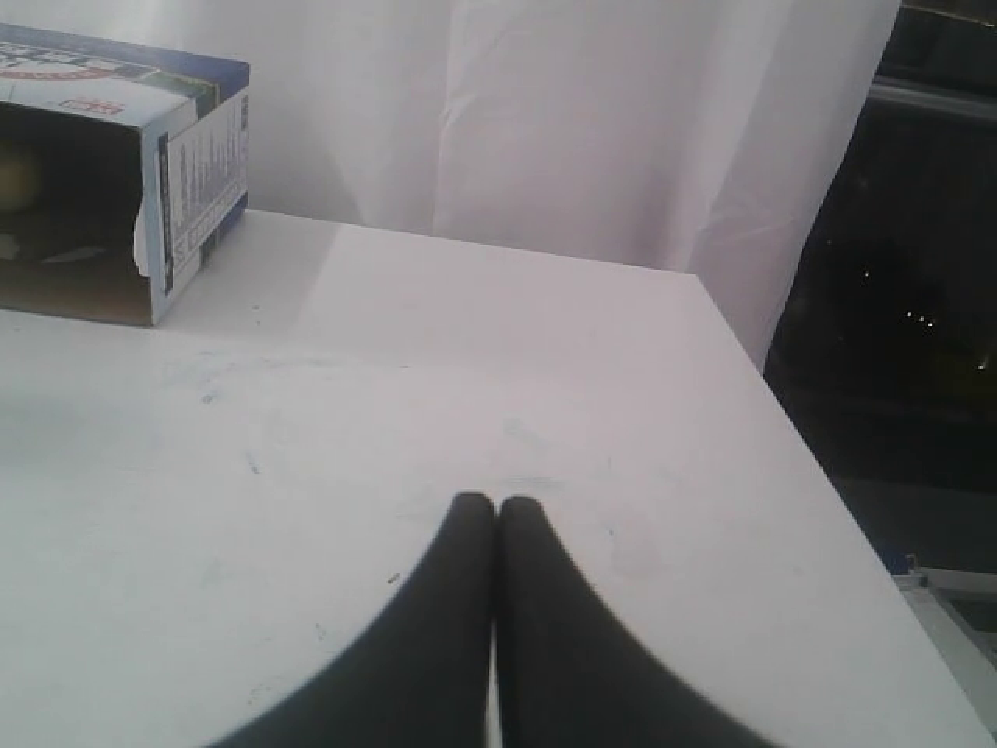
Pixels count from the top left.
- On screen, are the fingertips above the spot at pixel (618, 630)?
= yes
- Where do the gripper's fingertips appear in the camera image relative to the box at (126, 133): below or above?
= below
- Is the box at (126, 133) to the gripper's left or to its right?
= left
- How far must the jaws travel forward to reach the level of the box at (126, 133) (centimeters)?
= 36.0
